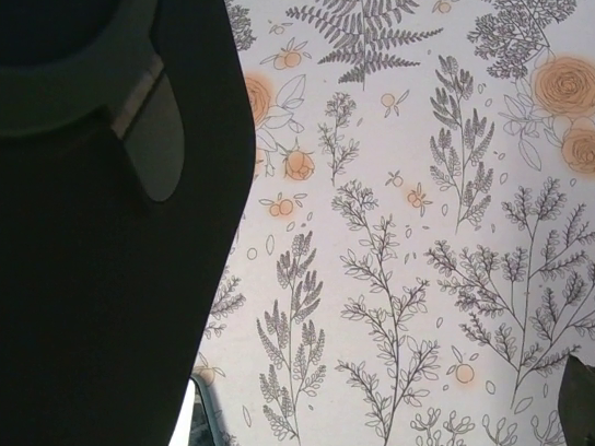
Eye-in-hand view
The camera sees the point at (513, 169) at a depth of 24.6 centimetres.
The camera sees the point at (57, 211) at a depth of 5.5 centimetres.
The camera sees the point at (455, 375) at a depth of 22.4 centimetres.
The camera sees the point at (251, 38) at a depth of 30.9 centimetres.
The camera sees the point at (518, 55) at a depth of 26.5 centimetres.
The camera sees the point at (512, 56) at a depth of 26.5 centimetres.
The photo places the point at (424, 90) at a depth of 27.2 centimetres.
